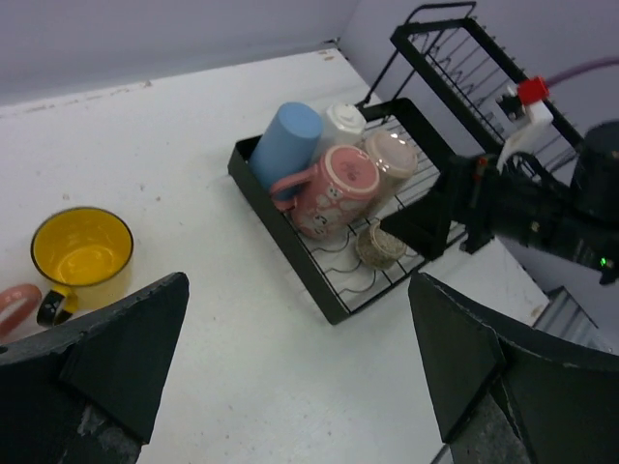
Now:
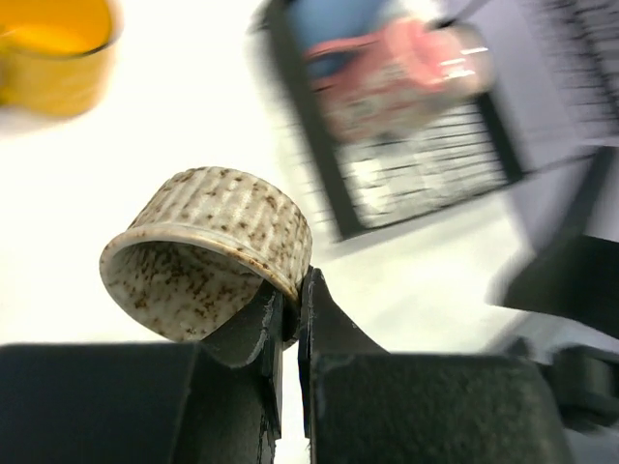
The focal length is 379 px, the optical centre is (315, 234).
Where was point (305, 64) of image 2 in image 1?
[271, 195]
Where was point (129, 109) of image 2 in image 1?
[150, 277]
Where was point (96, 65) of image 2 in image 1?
[122, 274]
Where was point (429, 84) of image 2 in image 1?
[366, 192]
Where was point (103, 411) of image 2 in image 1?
on the gripper
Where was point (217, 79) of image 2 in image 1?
[208, 226]
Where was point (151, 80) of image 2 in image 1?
[160, 247]
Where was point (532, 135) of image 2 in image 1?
hidden
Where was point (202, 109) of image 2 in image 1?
[202, 255]
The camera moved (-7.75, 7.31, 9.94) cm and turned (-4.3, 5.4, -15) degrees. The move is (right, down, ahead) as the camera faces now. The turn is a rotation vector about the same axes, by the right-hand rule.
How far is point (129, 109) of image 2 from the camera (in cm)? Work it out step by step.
Match in image 1: (150, 277)
Lens distortion: small
Without the rotation = (150, 277) rotated by (4.3, -5.4, 15) degrees = (104, 199)
Shift in y = 199 - 109 = 90 px
Pixels from centre = 199 - 234 = -35 px
Depth = (focal length * move down - pixels from centre * move ahead) / shift = (379 * 7.31 - (-35) * 9.94) / 90 = (2770.49 - (-347.9)) / 90 = 3118.39 / 90 = 34.6 cm
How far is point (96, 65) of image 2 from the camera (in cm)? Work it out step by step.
Match in image 1: (122, 274)
Lens distortion: small
Without the rotation = (122, 274) rotated by (4.3, -5.4, 15) degrees = (75, 188)
Shift in y = 188 - 65 = 123 px
Pixels from centre = 188 - 234 = -46 px
Depth = (focal length * move down - pixels from centre * move ahead) / shift = (379 * 7.31 - (-46) * 9.94) / 123 = (2770.49 - (-457.24)) / 123 = 3227.73 / 123 = 26.2 cm
